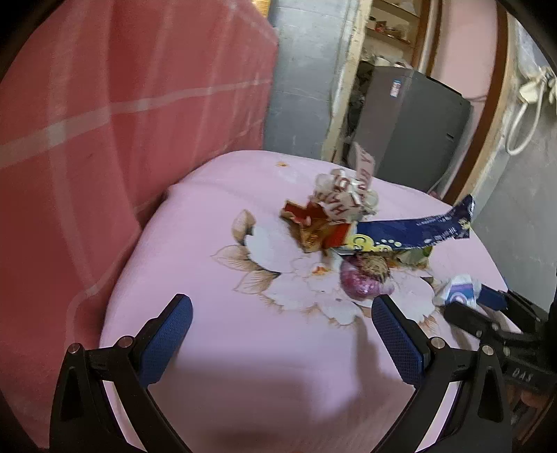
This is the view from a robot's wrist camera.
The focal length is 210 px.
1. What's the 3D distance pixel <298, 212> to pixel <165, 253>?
11.0 centimeters
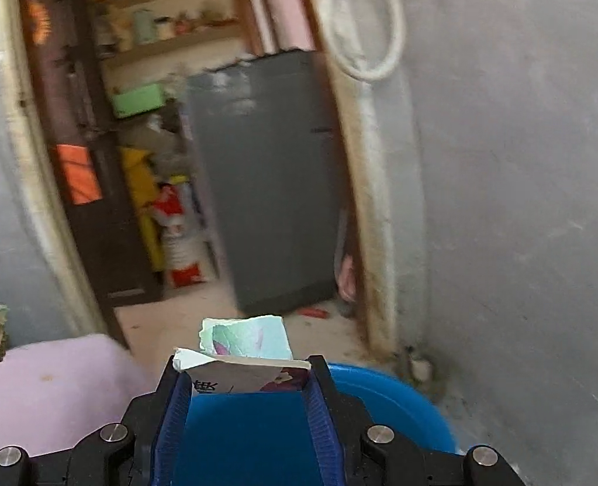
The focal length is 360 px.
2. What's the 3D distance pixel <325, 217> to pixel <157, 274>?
89.1 centimeters
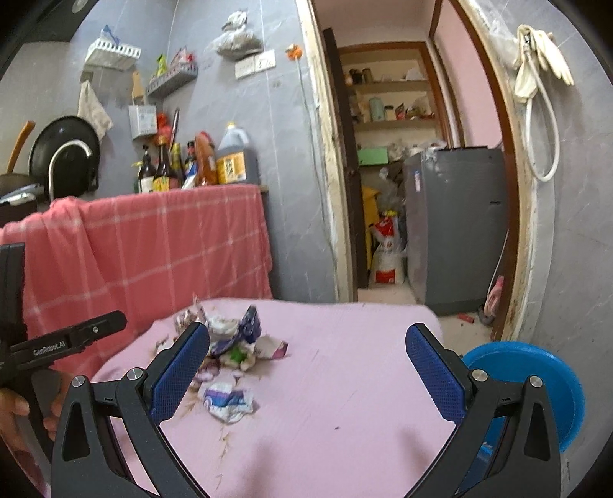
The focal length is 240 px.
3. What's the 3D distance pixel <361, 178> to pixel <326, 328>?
158.1 centimeters
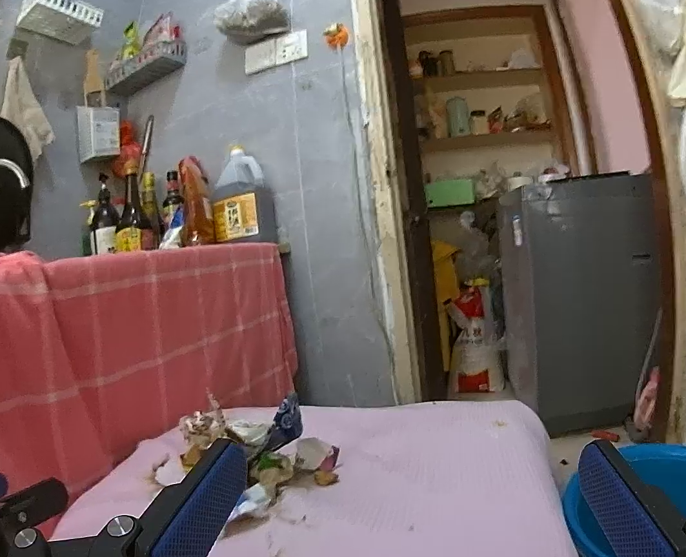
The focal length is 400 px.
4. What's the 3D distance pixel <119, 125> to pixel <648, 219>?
163.7 centimeters
